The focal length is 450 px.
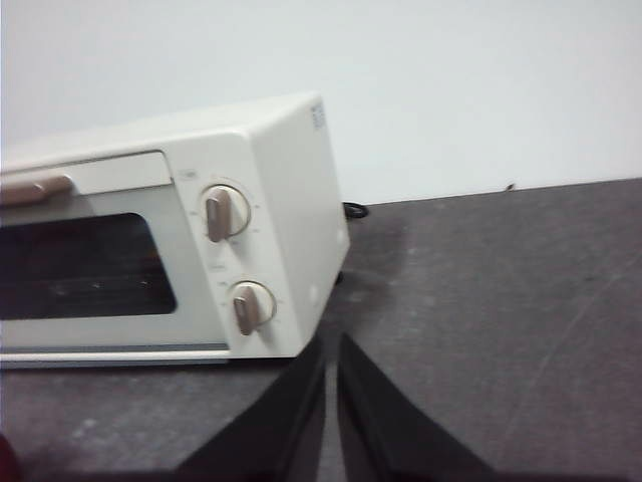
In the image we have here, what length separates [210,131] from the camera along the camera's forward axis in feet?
0.962

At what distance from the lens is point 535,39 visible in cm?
59.7

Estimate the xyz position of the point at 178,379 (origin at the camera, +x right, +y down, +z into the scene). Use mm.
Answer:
(-132, 122, 397)

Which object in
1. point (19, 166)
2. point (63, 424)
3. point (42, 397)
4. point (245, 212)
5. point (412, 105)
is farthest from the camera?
point (412, 105)

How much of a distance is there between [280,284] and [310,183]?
0.110 metres

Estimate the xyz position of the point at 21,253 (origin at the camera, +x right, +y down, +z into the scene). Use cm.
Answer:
(-25.0, 1.1, 37.0)

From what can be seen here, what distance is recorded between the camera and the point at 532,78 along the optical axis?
617 millimetres

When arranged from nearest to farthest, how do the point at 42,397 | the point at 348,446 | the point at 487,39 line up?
the point at 348,446, the point at 42,397, the point at 487,39

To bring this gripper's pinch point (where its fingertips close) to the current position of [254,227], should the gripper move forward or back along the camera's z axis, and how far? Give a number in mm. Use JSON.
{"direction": "forward", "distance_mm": 187}

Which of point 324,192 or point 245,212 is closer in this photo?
point 245,212

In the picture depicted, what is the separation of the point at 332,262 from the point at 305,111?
145 millimetres

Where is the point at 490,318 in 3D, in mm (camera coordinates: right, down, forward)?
(140, 69, 396)

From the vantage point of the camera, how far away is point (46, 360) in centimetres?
41.7

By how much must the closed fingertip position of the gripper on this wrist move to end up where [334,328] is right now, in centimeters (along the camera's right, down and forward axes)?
(0.4, 5.4, 30.1)

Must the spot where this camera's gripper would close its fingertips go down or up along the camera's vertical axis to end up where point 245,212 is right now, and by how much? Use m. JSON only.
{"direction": "up", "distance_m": 0.048}

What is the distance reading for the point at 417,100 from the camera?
2.151ft

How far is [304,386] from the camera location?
0.091 m

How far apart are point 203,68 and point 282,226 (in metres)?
0.475

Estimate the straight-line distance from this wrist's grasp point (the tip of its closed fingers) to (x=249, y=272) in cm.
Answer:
21.1

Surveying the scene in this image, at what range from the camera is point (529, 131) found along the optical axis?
0.645m

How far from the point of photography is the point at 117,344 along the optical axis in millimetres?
391

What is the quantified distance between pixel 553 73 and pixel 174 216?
1.779 feet

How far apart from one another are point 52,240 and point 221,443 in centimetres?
34.8

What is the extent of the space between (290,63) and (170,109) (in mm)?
216

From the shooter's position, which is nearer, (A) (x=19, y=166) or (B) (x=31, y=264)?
(A) (x=19, y=166)

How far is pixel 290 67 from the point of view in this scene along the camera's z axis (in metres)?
0.670

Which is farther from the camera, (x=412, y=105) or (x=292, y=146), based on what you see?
(x=412, y=105)
